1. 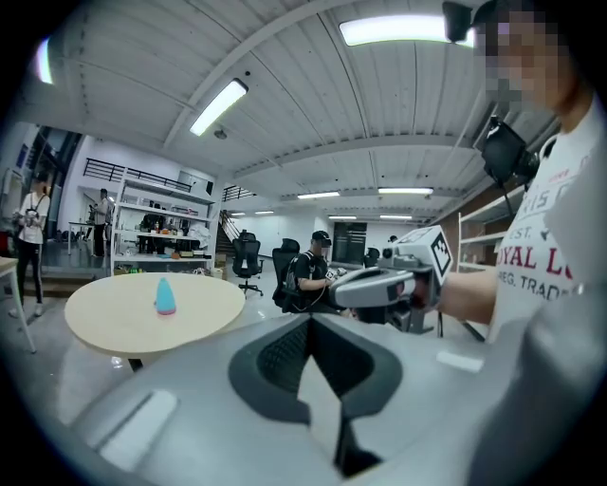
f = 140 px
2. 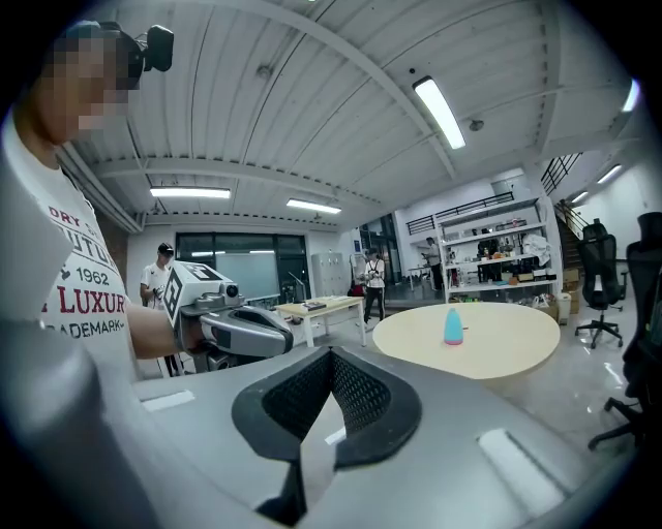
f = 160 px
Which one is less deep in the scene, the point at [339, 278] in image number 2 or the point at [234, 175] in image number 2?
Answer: The point at [234, 175] in image number 2.
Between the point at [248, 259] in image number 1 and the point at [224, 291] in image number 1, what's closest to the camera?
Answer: The point at [224, 291] in image number 1.
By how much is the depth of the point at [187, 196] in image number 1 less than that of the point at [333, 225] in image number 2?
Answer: 2.92m.
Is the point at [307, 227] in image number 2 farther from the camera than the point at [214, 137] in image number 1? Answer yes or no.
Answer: Yes.
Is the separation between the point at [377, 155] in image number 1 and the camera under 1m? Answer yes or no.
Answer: No.
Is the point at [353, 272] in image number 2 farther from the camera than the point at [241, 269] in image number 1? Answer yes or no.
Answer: Yes.
